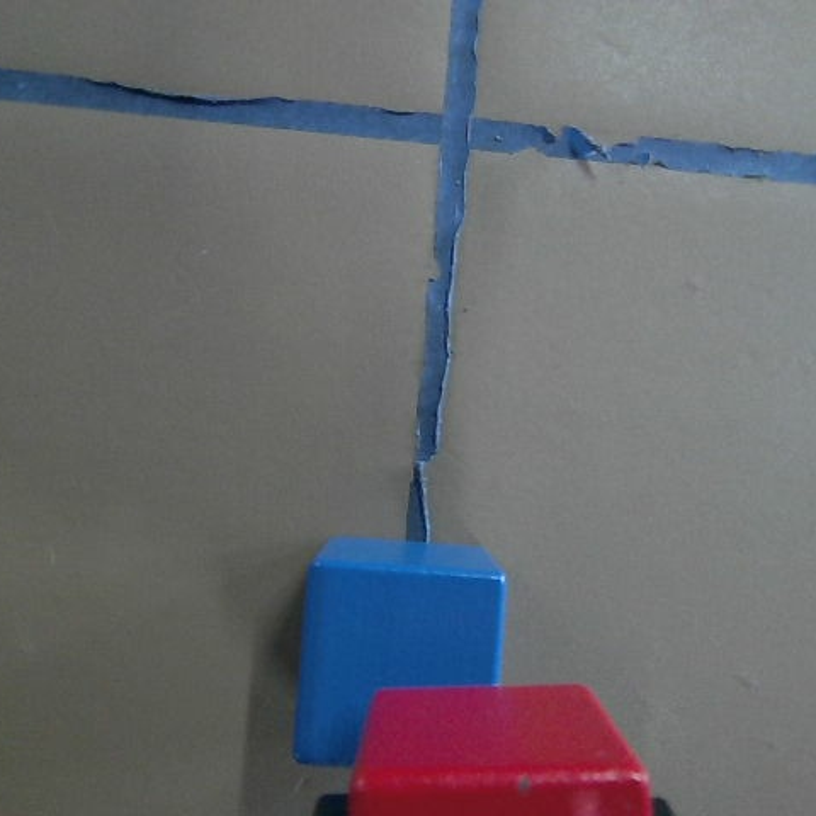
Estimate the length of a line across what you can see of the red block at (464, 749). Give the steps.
True span: about 4.8 cm
Opposite edges: (361, 749), (631, 749)
Span in pixels = 631 - 361 = 270 px
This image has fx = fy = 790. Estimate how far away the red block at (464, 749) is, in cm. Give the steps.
Depth = focal length * true span / span in pixels = 790 * 4.8 / 270 = 14.0 cm
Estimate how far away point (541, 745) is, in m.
0.14
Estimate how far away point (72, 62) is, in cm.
24.5
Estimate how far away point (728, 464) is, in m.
0.25
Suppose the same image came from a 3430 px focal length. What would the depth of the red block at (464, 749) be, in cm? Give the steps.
Depth = focal length * true span / span in pixels = 3430 * 4.8 / 270 = 61.0 cm
